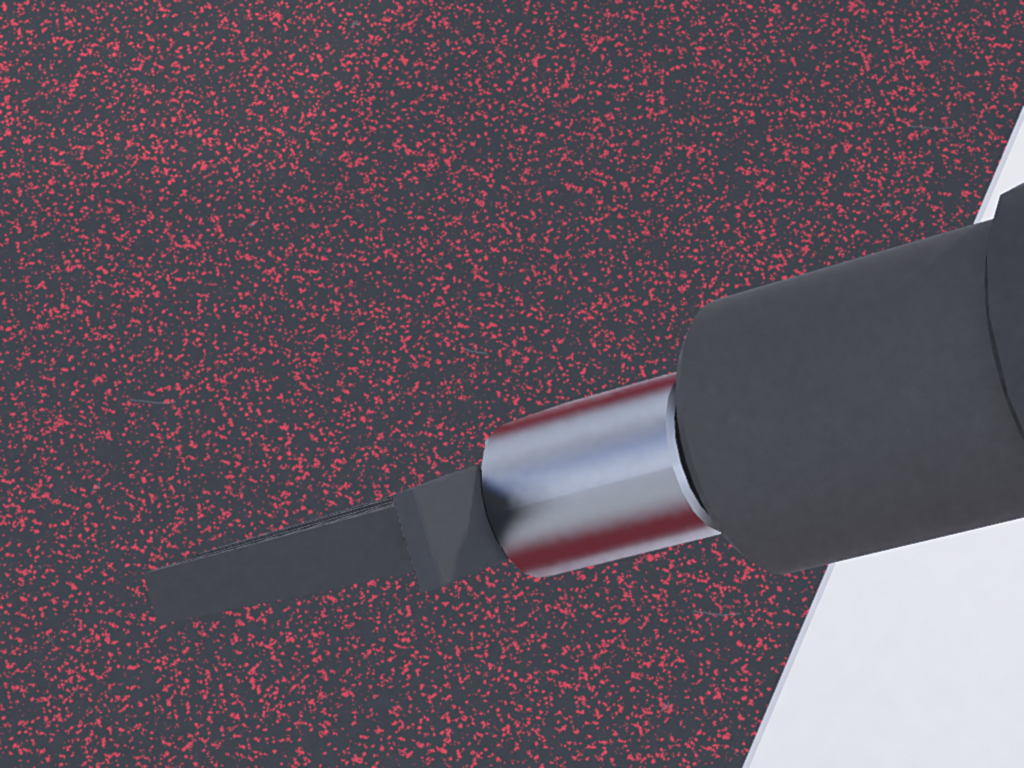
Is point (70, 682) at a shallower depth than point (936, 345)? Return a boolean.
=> False
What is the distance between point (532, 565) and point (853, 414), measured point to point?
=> About 8.3 cm.
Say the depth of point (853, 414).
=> About 59.2 cm.
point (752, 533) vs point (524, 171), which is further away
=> Point (524, 171).
